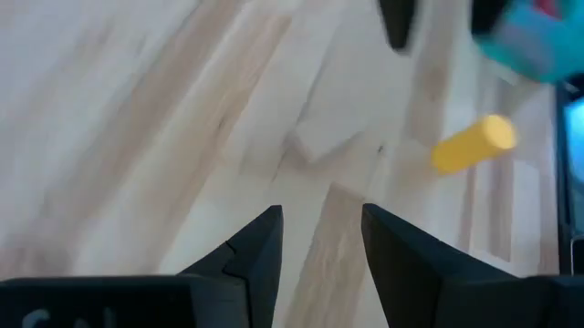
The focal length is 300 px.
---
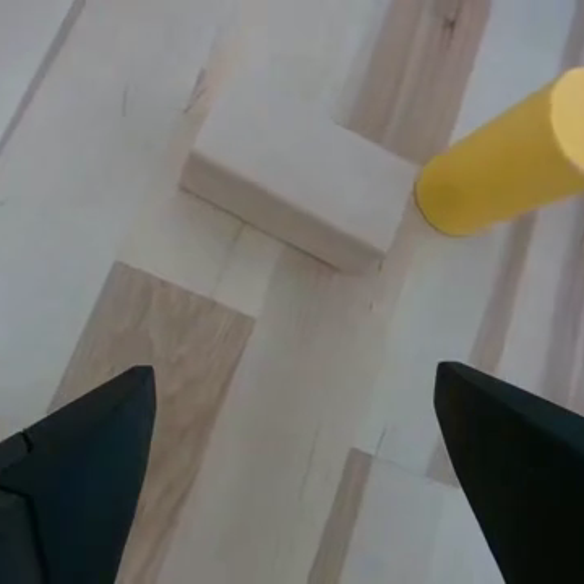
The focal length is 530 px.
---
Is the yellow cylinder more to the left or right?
right
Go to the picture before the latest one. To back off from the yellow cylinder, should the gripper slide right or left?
left
